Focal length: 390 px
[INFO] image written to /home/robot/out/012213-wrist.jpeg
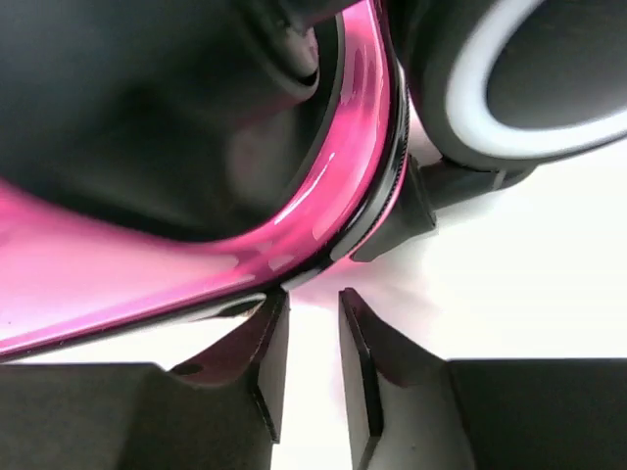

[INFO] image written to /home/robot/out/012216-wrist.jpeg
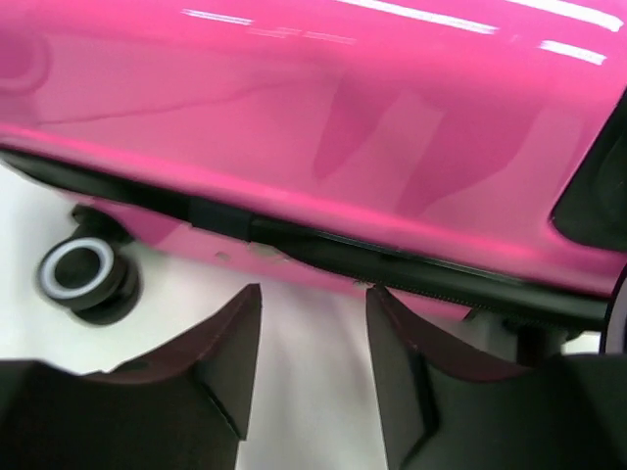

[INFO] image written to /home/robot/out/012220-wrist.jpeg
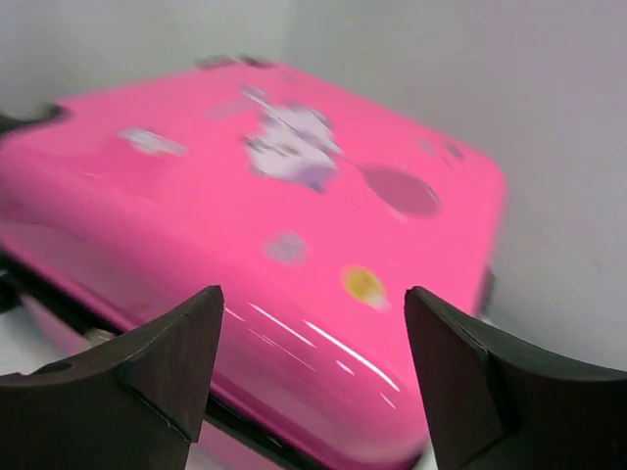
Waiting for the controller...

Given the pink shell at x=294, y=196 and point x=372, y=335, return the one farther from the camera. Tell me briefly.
the pink shell at x=294, y=196

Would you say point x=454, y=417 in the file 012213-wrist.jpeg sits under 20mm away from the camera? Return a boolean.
false

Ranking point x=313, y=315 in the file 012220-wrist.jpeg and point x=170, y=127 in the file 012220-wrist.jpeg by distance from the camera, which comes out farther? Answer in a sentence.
Point x=170, y=127 in the file 012220-wrist.jpeg is farther.

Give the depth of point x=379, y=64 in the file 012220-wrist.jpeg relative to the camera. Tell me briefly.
Around 700mm.

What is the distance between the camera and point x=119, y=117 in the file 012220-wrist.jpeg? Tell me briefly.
322mm, roughly.

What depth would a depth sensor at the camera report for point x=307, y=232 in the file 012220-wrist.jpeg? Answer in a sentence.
Its depth is about 267mm.

